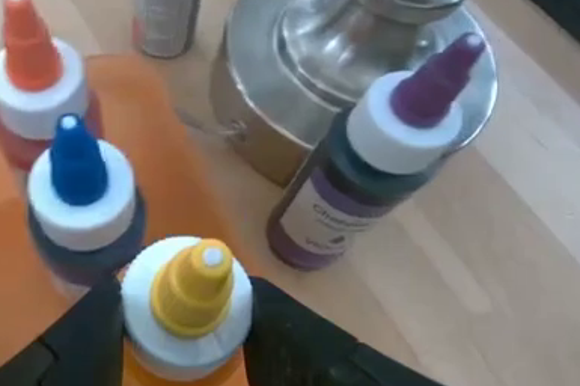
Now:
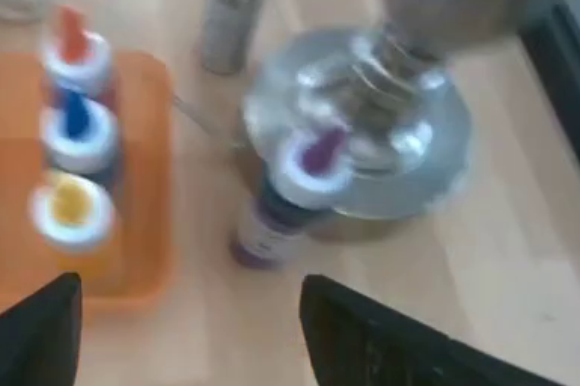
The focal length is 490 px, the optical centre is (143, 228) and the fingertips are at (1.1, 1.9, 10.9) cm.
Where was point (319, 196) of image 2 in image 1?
[440, 150]
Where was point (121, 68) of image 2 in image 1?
[90, 79]
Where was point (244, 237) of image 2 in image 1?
[303, 237]
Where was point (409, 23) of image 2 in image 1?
out of view
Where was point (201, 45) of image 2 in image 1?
[142, 30]
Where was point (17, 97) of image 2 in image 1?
out of view
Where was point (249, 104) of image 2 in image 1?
[234, 75]
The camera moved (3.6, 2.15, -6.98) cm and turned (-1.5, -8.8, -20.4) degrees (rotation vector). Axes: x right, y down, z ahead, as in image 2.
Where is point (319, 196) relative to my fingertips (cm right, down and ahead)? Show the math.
Same point in image 1: (440, 150)
Lens distortion: small
With the camera's turn undone = (440, 150) rotated by (1.5, 8.8, 20.4) degrees = (566, 263)
Disparity in x = 566 - 319 = 247 px
Pixels from centre = 566 - 143 = 423 px
Depth = (focal length · move right - pixels from centre · move ahead) / disparity = (490 · 3.6 - 423 · (-6.98)) / 247 = (1764 - (-2952.54)) / 247 = 4716.54 / 247 = 19.1 cm
Right of the camera = (x - centre x) · depth / focal length = (319 - 143) · 19.1 / 490 = 6.9 cm
Down from the camera = (y - centre y) · depth / focal length = (196 - 228) · 19.1 / 490 = -1.2 cm
From the fingertips = (right, down, depth) - fingertips = (6.9, -1.2, 19.1) - (1.1, 1.9, 10.9) = (5.8, -3.1, 8.2) cm
Between the fingers? no
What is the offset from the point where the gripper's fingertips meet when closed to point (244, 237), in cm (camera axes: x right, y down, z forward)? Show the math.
Same point in image 1: (303, 237)
Lens distortion: small
With the camera's turn undone = (303, 237) rotated by (1.5, 8.8, 20.4) degrees = (377, 297)
Disparity in x = 377 - 244 = 133 px
Pixels from centre = 377 - 143 = 234 px
Depth = (focal length · move right - pixels from centre · move ahead) / disparity = (490 · 3.6 - 234 · (-6.98)) / 133 = (1764 - (-1633.32)) / 133 = 3397.32 / 133 = 25.5 cm
Right of the camera = (x - centre x) · depth / focal length = (244 - 143) · 25.5 / 490 = 5.3 cm
Down from the camera = (y - centre y) · depth / focal length = (237 - 228) · 25.5 / 490 = 0.5 cm
From the fingertips = (right, down, depth) - fingertips = (5.3, 0.5, 25.5) - (1.1, 1.9, 10.9) = (4.2, -1.4, 14.6) cm
Between the fingers? no
